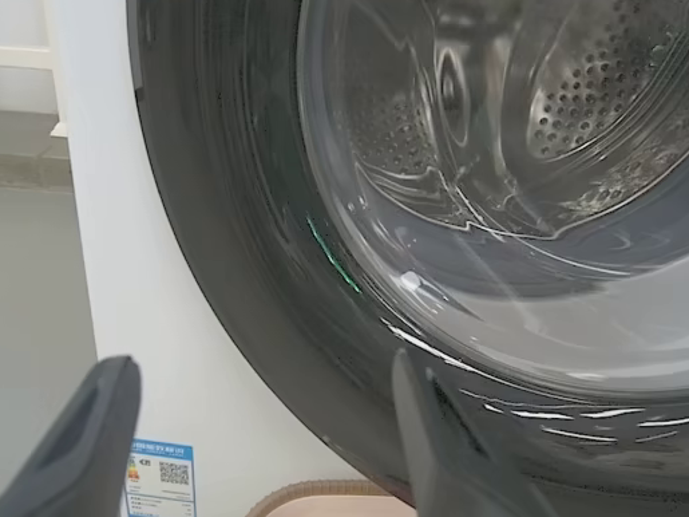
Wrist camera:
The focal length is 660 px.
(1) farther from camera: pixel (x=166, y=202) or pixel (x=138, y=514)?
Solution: Pixel (x=138, y=514).
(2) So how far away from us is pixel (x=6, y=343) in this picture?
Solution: 79.5cm.
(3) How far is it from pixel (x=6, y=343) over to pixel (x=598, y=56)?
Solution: 73.1cm.
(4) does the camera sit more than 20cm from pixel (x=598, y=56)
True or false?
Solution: True.
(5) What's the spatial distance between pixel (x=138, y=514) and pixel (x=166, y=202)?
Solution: 33.4cm.
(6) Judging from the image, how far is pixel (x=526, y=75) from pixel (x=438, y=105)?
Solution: 5.4cm.
